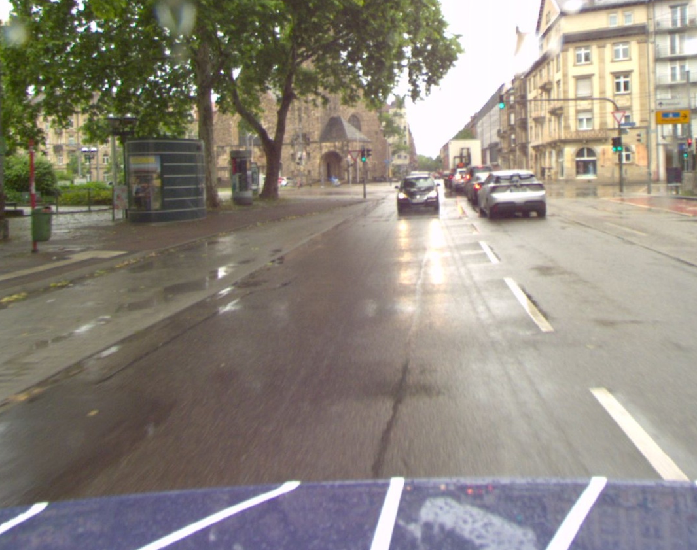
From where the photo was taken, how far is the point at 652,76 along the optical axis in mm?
56117

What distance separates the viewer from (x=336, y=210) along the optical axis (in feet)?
90.8

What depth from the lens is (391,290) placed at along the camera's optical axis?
8983mm

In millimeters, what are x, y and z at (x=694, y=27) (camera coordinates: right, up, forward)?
(34281, 24127, 53022)

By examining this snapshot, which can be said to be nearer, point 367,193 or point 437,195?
point 437,195

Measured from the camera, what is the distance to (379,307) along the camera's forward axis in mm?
7903

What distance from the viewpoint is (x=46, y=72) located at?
2020 cm

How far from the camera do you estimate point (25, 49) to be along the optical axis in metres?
20.7

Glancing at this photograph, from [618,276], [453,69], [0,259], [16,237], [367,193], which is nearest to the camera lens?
[618,276]

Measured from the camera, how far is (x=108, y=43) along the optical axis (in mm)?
27663

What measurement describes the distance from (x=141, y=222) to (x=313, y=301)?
12.2 m

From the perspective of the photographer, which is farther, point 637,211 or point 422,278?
point 637,211

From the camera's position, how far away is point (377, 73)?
34225 millimetres

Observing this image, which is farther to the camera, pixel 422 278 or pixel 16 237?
pixel 16 237

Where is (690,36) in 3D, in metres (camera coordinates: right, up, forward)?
(34.26, 23.58, 53.79)

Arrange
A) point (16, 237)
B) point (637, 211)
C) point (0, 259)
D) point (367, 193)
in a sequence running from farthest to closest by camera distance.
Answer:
point (367, 193)
point (637, 211)
point (16, 237)
point (0, 259)

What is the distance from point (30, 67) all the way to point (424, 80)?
21.6 meters

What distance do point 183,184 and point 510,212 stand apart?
34.3ft

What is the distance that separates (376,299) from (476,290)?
1.46 meters

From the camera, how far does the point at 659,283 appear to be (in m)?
8.14

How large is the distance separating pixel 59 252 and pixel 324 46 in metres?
20.6

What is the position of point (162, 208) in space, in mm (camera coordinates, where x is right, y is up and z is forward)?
(-5739, 2154, 19194)

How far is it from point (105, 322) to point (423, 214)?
16.9 m
